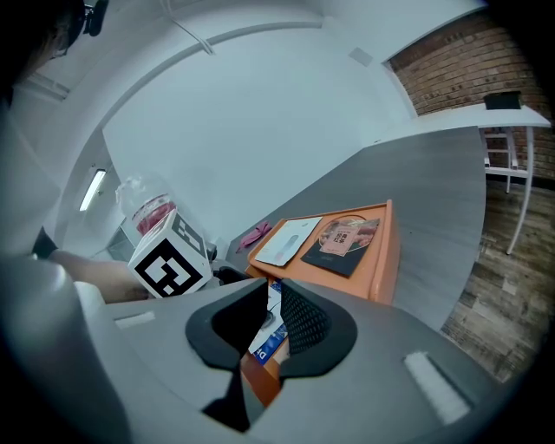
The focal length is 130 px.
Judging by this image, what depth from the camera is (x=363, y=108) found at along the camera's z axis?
73.9cm

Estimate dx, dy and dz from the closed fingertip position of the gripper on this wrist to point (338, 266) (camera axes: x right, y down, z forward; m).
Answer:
(0.071, -0.001, 0.019)

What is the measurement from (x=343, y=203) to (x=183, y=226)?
1.310 feet

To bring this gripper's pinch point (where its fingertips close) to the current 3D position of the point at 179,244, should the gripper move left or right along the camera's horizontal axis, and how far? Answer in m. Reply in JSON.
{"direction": "left", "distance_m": 0.080}

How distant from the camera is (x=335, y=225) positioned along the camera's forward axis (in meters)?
0.193

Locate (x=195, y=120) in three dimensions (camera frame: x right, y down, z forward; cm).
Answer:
(-46.7, -55.7, 58.2)

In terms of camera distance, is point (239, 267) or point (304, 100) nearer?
point (239, 267)

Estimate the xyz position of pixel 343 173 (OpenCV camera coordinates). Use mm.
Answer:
(341, -224, 611)

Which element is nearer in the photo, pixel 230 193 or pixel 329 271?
pixel 329 271

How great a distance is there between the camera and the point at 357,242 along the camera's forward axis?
135 millimetres

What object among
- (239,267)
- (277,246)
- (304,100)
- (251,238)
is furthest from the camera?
(304,100)

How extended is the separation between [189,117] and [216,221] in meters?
0.645

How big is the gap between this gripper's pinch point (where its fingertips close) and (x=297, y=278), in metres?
0.062

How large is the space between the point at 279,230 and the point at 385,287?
230 mm

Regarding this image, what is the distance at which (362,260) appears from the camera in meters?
0.114

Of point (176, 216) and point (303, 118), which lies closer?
point (176, 216)

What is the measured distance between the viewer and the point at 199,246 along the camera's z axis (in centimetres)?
13.9

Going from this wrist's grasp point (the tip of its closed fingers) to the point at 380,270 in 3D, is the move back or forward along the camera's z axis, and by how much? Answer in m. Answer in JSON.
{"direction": "back", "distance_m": 0.021}

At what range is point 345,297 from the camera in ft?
0.231

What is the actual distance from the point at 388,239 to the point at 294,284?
9.8 centimetres

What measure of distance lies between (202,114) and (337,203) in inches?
33.38

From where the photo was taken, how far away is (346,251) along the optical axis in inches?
5.32

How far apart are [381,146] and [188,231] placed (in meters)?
0.943

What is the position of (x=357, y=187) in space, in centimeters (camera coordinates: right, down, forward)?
(27.5, -9.9, 40.1)

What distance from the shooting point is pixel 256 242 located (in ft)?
1.732

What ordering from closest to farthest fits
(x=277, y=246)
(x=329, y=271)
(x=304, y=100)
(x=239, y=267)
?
(x=329, y=271), (x=277, y=246), (x=239, y=267), (x=304, y=100)

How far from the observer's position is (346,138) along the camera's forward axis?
2.526 ft
